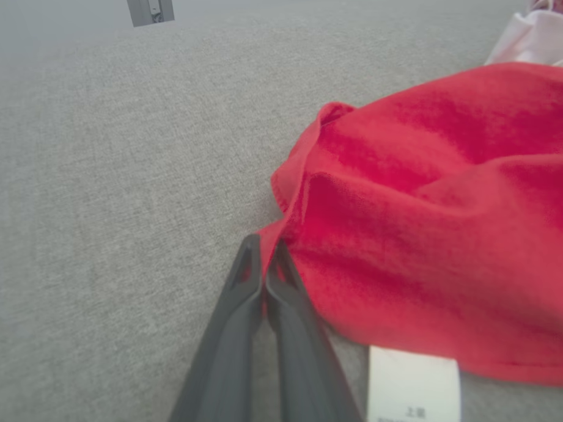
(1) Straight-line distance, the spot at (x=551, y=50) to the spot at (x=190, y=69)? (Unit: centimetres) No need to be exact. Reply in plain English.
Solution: Straight-line distance, the spot at (x=551, y=50) to the spot at (x=190, y=69): 19 centimetres.
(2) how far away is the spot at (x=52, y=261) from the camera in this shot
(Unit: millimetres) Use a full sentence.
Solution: In camera coordinates, the spot at (x=52, y=261) has a depth of 105 millimetres.
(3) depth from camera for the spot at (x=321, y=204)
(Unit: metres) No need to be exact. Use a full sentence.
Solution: The camera sees the spot at (x=321, y=204) at a depth of 0.11 metres.
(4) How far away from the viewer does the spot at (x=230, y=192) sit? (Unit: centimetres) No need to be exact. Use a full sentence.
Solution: The distance between the lens and the spot at (x=230, y=192) is 13 centimetres.
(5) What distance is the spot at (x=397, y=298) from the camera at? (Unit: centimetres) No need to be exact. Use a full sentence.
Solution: The range from the camera to the spot at (x=397, y=298) is 10 centimetres.
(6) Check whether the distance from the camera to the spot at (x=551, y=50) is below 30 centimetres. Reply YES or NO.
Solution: YES
